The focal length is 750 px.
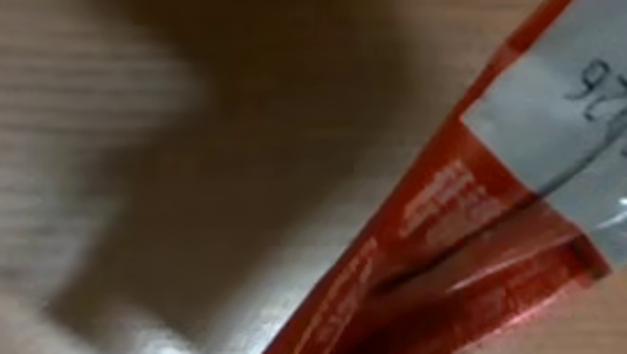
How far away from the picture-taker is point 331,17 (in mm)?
131

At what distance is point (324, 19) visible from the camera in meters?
0.13

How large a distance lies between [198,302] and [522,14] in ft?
0.27

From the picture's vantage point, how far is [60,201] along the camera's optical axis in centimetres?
13.8

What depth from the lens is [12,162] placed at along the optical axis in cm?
13.4

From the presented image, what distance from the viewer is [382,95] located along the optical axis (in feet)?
0.45

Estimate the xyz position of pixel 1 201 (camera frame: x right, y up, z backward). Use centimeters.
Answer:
(-5.8, -0.4, -13.6)

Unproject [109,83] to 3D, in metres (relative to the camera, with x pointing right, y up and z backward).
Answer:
(-0.036, 0.017, -0.131)

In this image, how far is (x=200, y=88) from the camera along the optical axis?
133 millimetres

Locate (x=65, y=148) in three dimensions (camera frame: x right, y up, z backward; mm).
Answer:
(-45, 5, -134)

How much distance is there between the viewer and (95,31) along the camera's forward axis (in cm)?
12.6

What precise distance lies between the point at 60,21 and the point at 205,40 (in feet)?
0.08

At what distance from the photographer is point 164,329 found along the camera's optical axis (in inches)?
5.98

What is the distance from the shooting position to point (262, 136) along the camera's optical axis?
138 mm

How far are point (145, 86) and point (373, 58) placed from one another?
4.1cm
